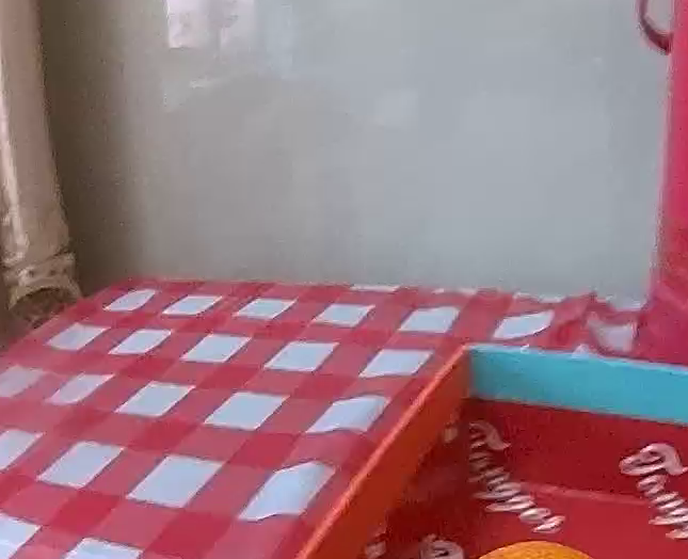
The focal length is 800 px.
Taking depth into account, what's the distance between the surface at (170, 116) and the surface at (258, 485)? Use centimetres.
37.7

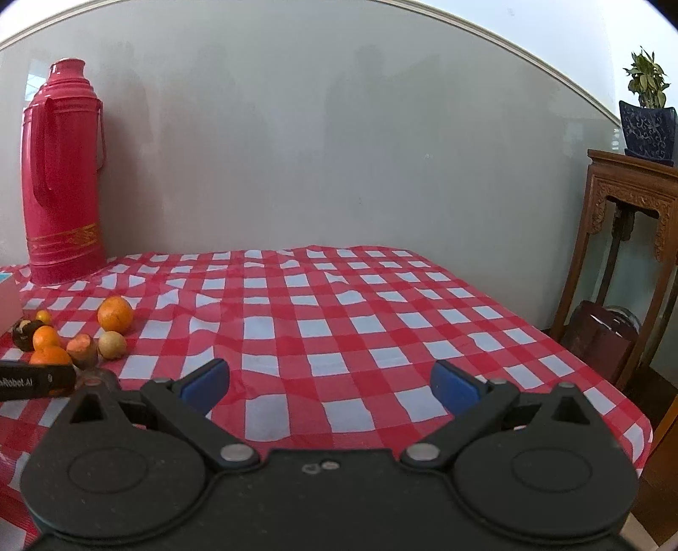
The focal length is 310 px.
Taking depth into account, what's the distance between the surface at (436, 401) and the surface at (226, 307)? Use centimetres.
23.2

